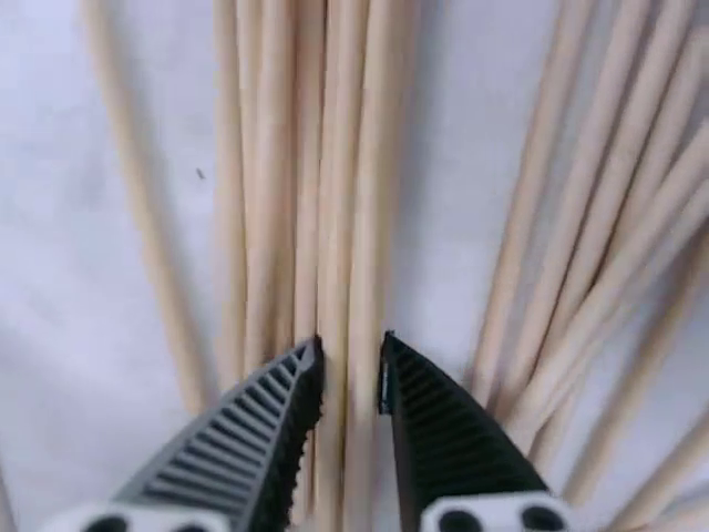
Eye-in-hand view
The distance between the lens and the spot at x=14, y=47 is 105mm.
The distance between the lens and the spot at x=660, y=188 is 108mm.
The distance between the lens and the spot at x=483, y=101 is 105mm.
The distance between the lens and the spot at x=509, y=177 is 111mm.
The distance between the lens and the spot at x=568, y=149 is 109mm.
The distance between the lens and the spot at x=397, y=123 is 104mm.
